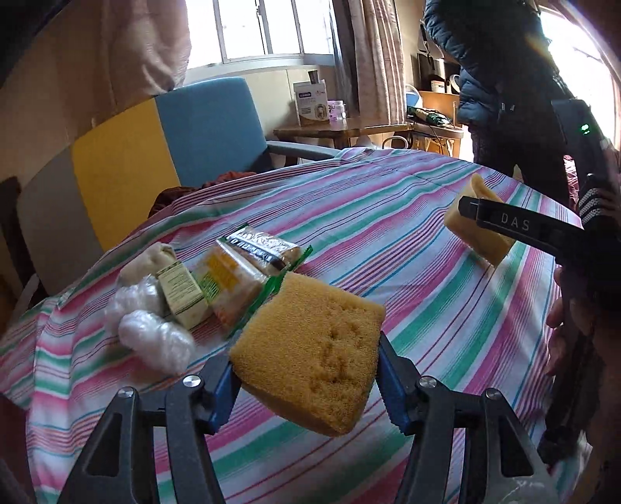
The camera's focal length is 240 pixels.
Camera-to-point at [486, 343] range?
[A] 5.2 in [B] 2.8 in
[A] 5.2 in

checking depth order, the point at [409, 93] or the point at [131, 319] nearer the camera?
[A] the point at [409, 93] [B] the point at [131, 319]
[B] the point at [131, 319]

Of the point at [139, 331] and the point at [189, 401], is the latter farther from the camera?
[A] No [B] Yes
[A] No

What distance separates the point at [274, 287] from the camera?
[A] 7.2 in [B] 14.4 in
[A] 7.2 in

